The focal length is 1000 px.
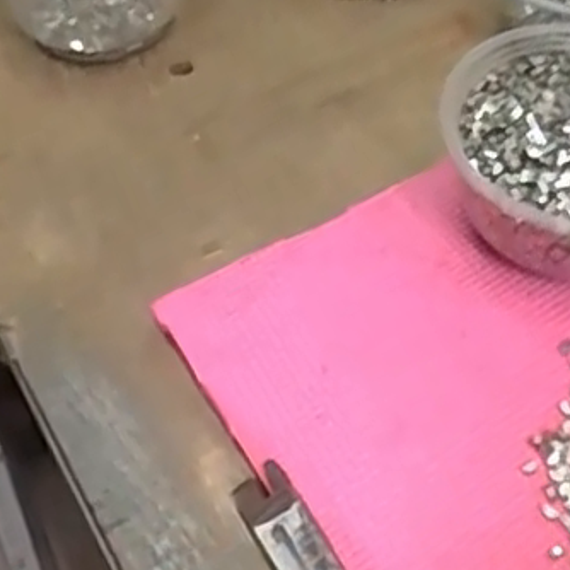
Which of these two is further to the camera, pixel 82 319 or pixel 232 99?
pixel 232 99

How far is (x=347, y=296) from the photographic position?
1.389 feet

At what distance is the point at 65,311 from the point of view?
0.440m

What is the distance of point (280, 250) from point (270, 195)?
39mm

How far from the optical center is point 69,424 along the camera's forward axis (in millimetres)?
409

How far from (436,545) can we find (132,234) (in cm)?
19.7

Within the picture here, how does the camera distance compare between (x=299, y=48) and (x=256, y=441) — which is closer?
(x=256, y=441)

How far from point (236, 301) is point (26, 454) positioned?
2.511 feet

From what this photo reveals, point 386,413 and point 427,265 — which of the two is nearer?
point 386,413

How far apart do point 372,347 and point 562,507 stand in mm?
96

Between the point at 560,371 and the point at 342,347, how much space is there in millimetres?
88

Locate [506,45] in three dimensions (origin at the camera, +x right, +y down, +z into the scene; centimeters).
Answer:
(9.7, -10.6, 43.2)

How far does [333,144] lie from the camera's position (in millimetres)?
486

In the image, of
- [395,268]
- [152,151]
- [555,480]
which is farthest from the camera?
[152,151]

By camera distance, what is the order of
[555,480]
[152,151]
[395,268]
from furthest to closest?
1. [152,151]
2. [395,268]
3. [555,480]

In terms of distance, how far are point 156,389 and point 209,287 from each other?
47 mm

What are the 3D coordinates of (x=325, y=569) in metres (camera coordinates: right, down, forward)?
(0.014, 0.097, 0.354)

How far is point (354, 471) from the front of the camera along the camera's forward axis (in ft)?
1.255

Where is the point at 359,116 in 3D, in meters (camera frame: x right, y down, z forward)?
(0.037, -0.084, 0.498)

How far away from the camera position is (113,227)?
1.525ft

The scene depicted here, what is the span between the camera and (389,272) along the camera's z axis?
43.1 cm

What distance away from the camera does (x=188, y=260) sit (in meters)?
0.452

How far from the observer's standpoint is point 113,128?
0.501 m
